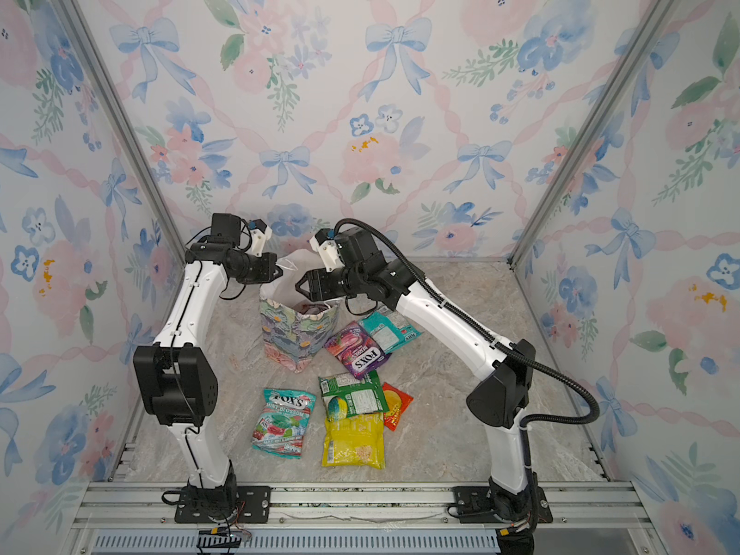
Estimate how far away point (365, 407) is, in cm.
86.1
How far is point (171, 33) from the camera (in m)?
0.755
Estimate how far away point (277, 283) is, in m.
0.866
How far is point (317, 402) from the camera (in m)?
0.895
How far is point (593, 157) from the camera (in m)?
0.907
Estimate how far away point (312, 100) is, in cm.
86.8
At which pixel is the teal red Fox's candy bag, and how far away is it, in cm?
(279, 431), 82.8 cm
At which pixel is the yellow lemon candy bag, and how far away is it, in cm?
(357, 440), 82.3 cm
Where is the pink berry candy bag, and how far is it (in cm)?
(351, 347), 97.9 cm
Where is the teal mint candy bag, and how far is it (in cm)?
(389, 332), 100.8 cm
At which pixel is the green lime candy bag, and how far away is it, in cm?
(346, 395), 88.1 cm
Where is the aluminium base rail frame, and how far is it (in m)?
(306, 519), 0.741 m
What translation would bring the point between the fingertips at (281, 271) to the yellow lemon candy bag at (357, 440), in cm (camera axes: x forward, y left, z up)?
-5.7, -18.9, -40.7
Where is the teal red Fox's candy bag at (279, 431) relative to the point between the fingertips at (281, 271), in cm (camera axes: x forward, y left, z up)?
-5.2, -0.2, -38.6
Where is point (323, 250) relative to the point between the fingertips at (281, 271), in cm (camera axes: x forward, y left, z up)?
-14.9, -11.0, 3.5
